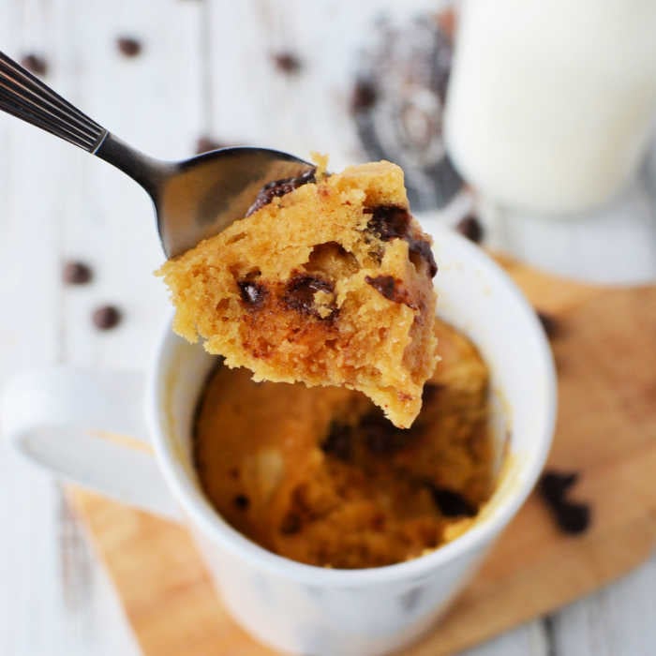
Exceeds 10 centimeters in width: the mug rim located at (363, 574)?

nope

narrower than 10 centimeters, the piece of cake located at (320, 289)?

yep

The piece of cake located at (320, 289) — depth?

approximately 24.6 centimeters

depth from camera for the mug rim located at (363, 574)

approximately 26.6 centimeters

